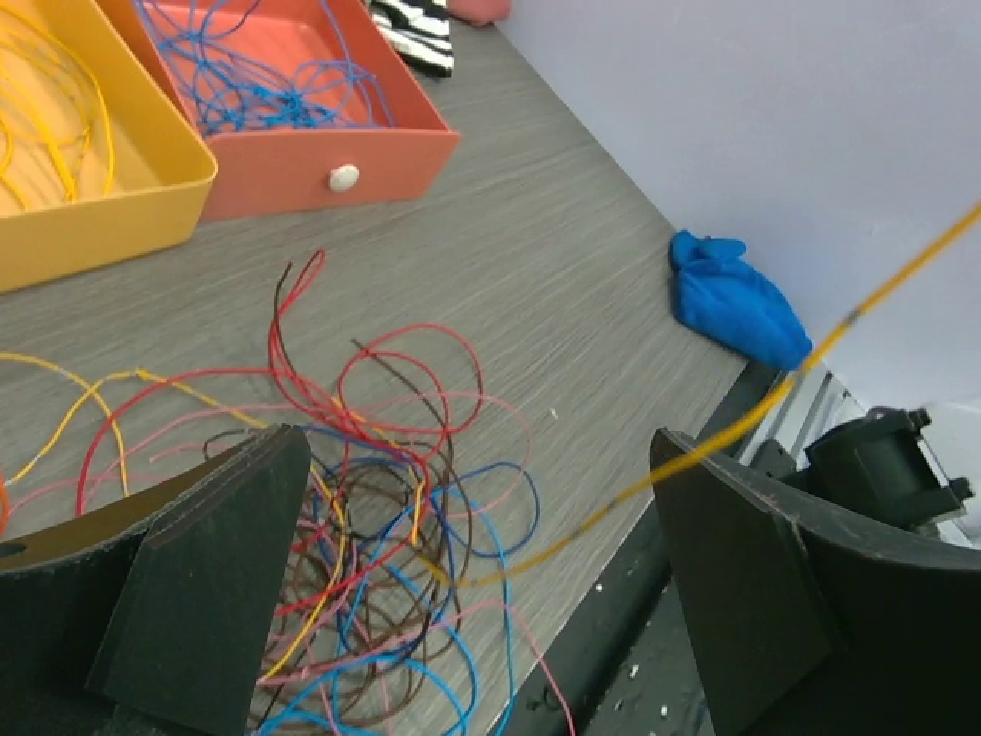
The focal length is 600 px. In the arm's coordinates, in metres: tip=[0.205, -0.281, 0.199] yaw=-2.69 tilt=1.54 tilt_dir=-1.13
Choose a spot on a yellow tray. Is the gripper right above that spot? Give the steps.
Yellow tray: pixel (147, 213)
Spot straight below the gripper: (285, 624)
Offset right in the picture ≈ -0.117 m
Offset up in the picture ≈ 0.168 m
Picture right, in the arm's axes = (cos(yaw), sin(yaw)) = (cos(-2.69), sin(-2.69)) = (-0.900, -0.436)
Picture up, in the arm's axes = (-sin(yaw), cos(yaw)) = (0.436, -0.900)
Move = offset right × picture right + offset up × picture up = -0.117 × (-0.900, -0.436) + 0.168 × (0.436, -0.900) = (0.179, -0.100) m
New position = tip + move = (0.205, -0.281) + (0.179, -0.100) = (0.384, -0.381) m
Length of the move = √(0.179² + (-0.100)²) = 0.205 m
Lined up (within 0.02 m)? 0.205 ≥ 0.02, so no
